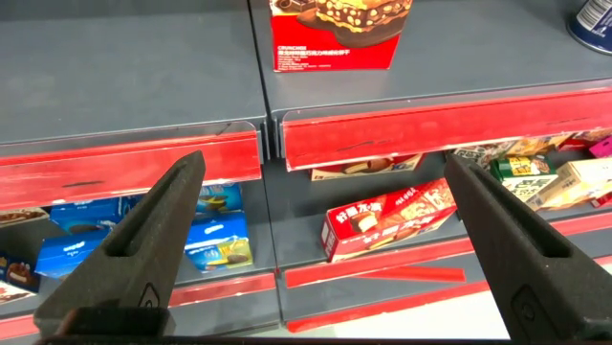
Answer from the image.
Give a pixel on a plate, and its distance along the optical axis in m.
I'd need a view that shows the plate, and this one doesn't.
